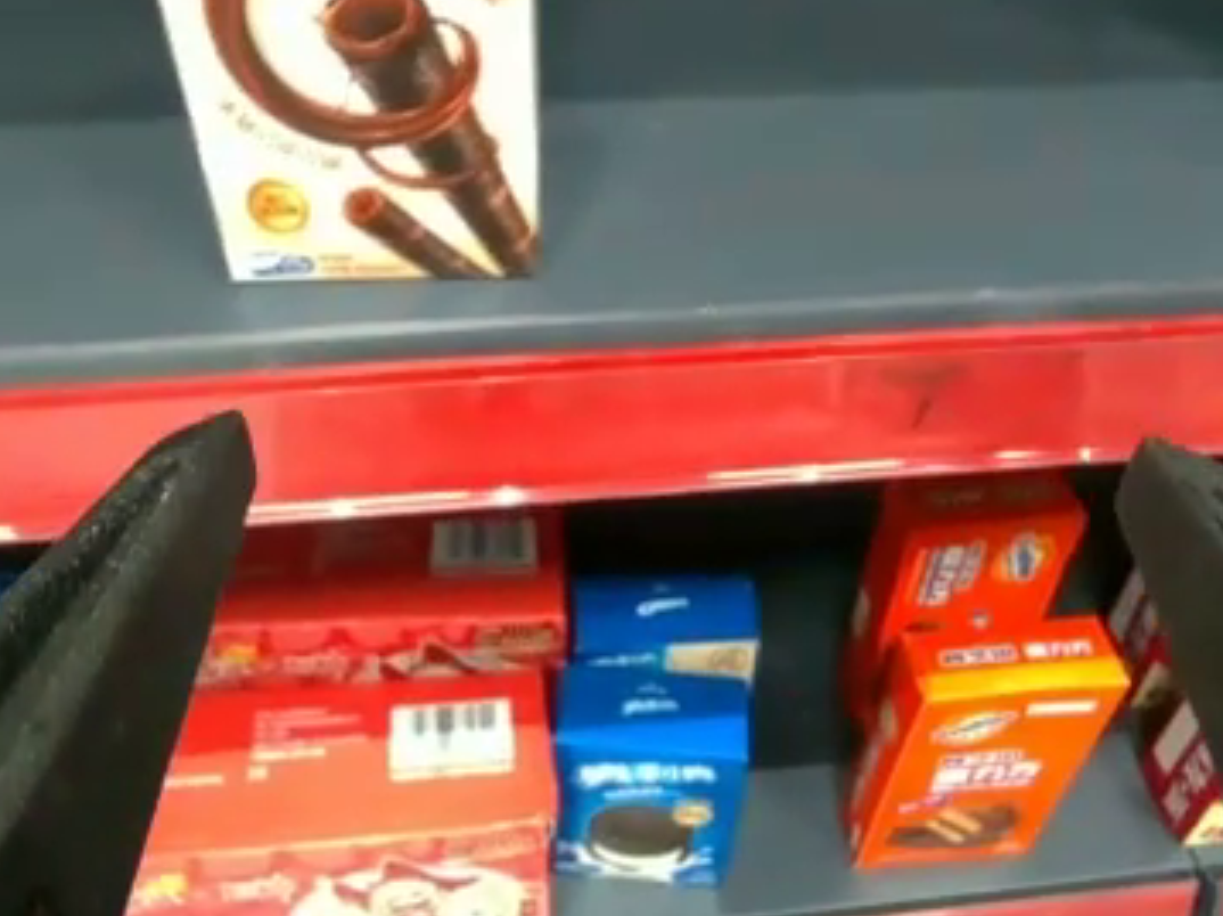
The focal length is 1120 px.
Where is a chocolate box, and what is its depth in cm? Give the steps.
Location: (346, 87)
Opposite edges: (181, 91), (536, 86)
Apparent size = √((536 − 181)² + (91 − 86)²) = 355 px
Actual size ≈ 8.6 cm
Distance = focal length × actual size ÷ apparent size = 1120 × 8.6 ÷ 355 = 27.1 cm
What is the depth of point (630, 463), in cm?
28.8
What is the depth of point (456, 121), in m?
0.274
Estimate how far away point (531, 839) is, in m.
0.505
